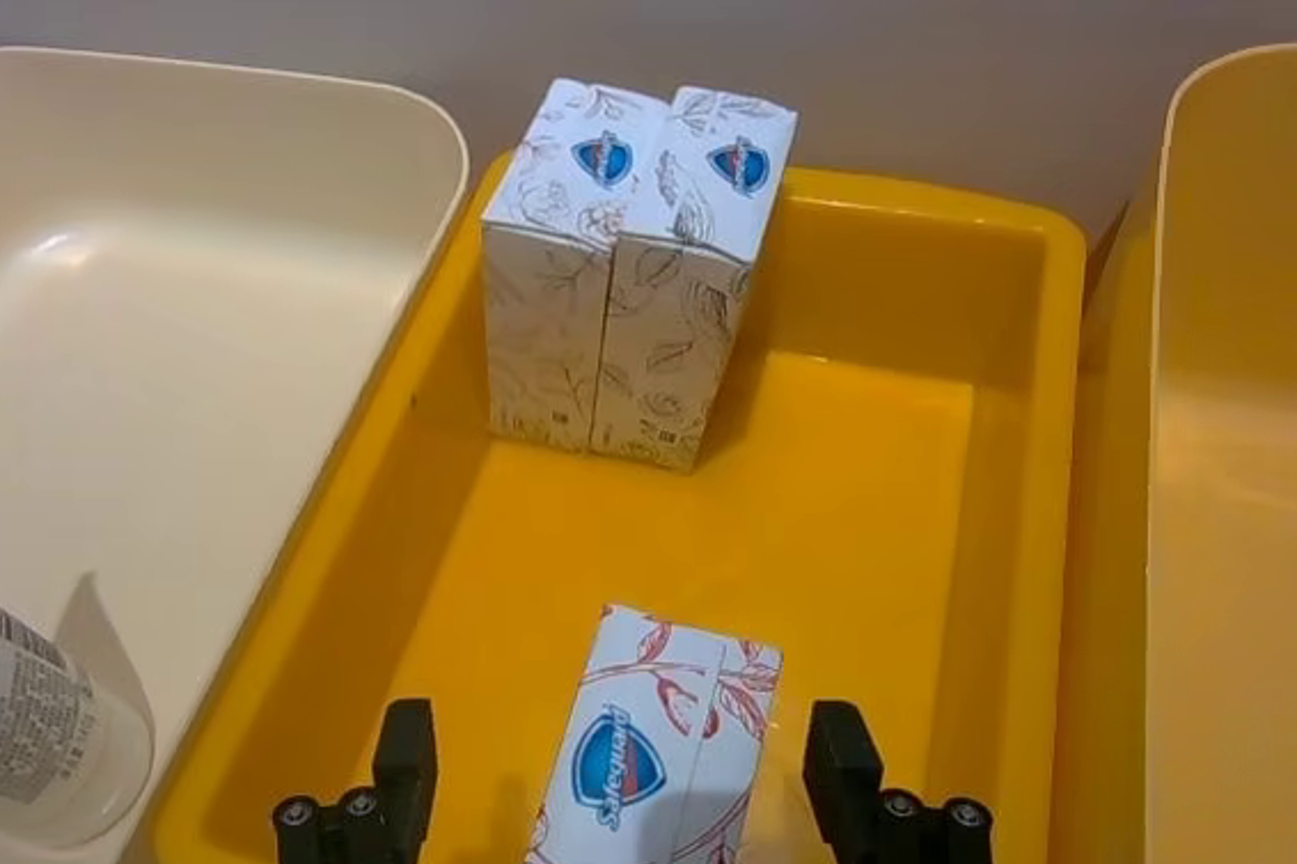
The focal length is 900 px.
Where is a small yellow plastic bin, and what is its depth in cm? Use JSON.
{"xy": [867, 516], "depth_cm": 29.3}
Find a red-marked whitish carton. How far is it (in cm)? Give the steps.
Position in the image: (638, 835)
Endpoints: (555, 762), (745, 814)
Size in the image = √((745 − 555)² + (814 − 762)²) = 197 px
True size ≈ 3.4 cm
Distance from the camera = focal length × true size ÷ size in the image = 900 × 3.4 ÷ 197 = 15.5 cm
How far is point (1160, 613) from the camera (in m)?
0.267
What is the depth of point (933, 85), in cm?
25.0
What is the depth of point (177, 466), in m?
0.333
